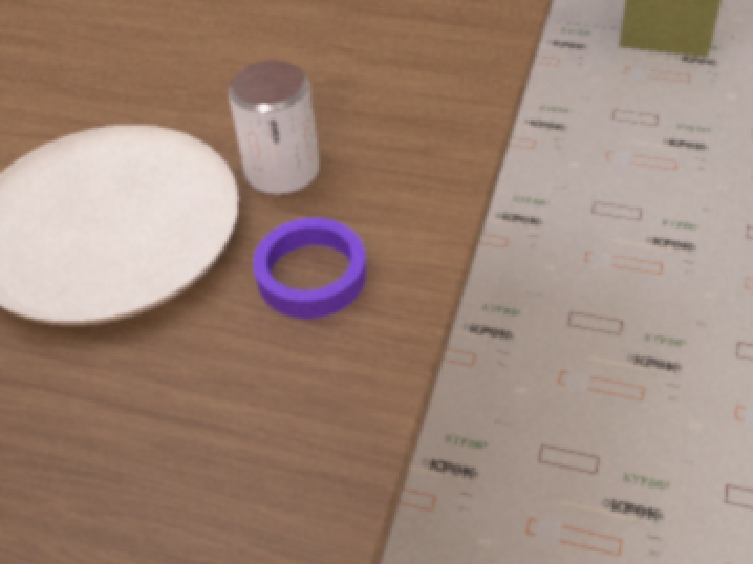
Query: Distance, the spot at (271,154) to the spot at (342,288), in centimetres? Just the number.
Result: 16
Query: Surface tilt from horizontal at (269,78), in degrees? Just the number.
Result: 0
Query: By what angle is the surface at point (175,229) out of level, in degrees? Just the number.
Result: 0
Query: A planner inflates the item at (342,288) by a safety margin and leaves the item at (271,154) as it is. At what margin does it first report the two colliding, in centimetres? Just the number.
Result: 6
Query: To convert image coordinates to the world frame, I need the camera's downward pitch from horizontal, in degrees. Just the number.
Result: 49
